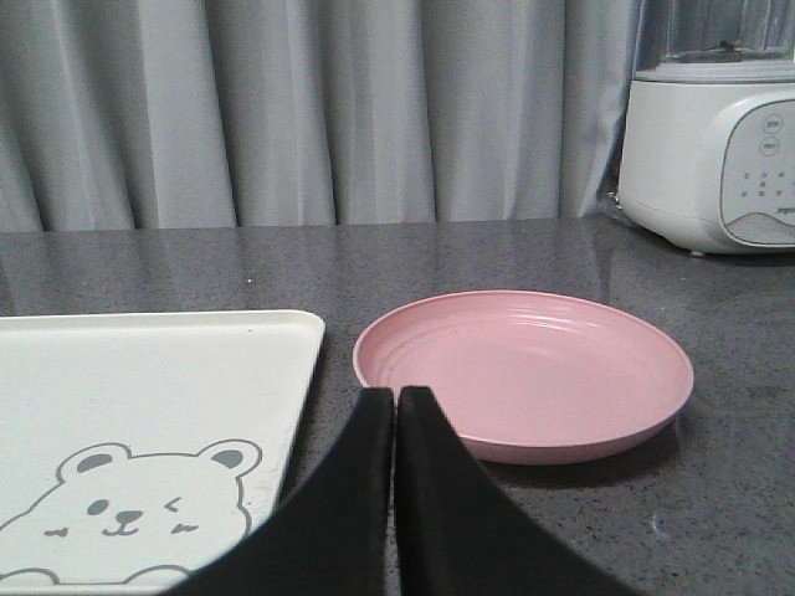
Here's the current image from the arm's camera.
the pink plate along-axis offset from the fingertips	23.9 cm
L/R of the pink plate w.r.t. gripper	right
